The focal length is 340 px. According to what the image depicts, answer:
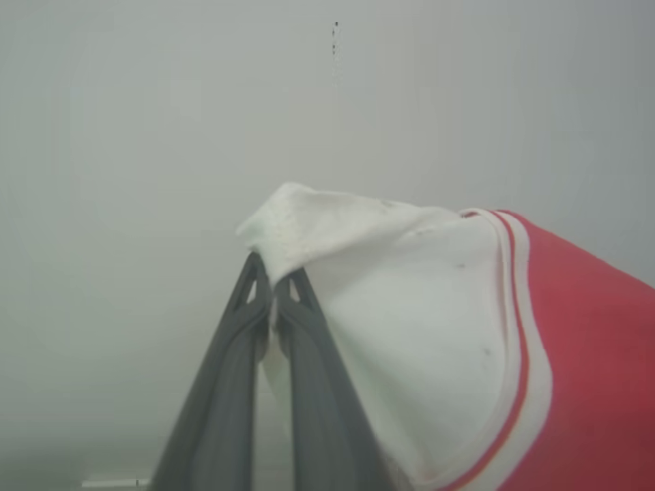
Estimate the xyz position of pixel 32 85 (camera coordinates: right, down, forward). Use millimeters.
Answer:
(-335, -183, 327)

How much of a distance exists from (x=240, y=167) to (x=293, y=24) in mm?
179

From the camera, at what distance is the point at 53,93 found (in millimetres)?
334

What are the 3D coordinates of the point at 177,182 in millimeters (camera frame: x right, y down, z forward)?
(-188, -79, 397)

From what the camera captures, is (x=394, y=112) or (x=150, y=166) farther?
(x=394, y=112)

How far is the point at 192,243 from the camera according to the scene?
1.410ft

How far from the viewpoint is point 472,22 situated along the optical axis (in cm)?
42.0

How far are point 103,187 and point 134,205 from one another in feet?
0.135

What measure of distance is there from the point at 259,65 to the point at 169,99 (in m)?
0.114

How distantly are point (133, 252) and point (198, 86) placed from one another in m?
0.227

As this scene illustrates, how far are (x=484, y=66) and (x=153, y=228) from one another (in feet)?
1.551

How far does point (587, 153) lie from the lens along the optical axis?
507 millimetres

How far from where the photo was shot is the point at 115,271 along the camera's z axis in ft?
1.361

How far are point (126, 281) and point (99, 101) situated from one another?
9.10 inches

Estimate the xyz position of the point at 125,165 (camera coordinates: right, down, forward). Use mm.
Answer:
(-245, -98, 374)

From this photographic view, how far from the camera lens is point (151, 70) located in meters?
0.352

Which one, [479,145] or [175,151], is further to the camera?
[479,145]

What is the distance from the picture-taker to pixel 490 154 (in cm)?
47.5

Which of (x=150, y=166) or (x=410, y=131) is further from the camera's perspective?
(x=410, y=131)

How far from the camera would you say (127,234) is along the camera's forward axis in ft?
1.316

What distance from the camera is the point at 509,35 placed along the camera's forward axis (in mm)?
432
